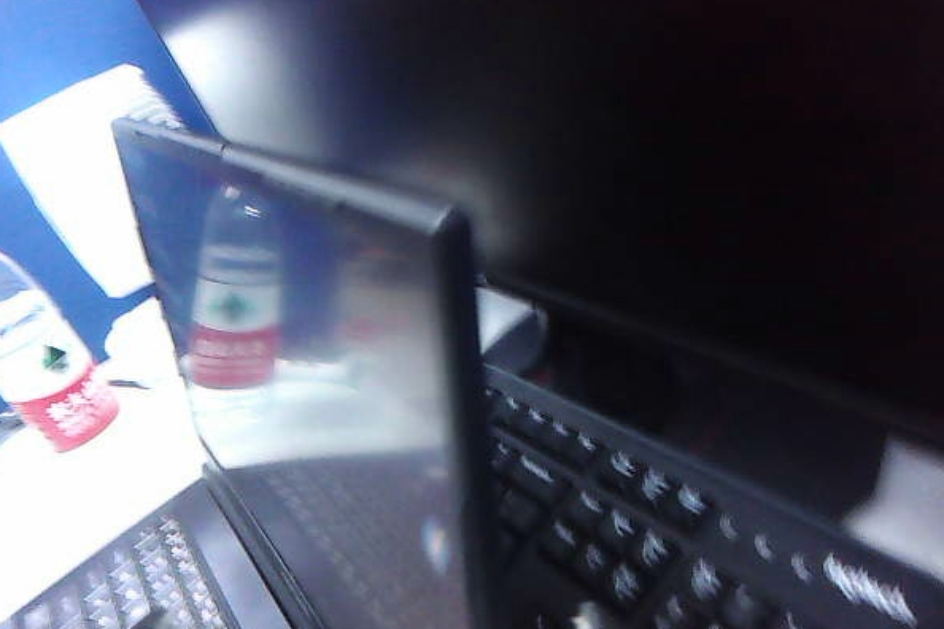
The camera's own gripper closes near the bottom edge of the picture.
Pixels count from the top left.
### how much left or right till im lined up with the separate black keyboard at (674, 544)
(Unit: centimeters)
Maybe 10.0 centimeters to the right.

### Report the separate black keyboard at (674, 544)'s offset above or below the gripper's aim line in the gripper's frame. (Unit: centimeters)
You'd move 14.8 centimeters down.

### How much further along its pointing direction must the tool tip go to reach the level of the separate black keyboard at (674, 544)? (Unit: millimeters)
About 149 millimeters.

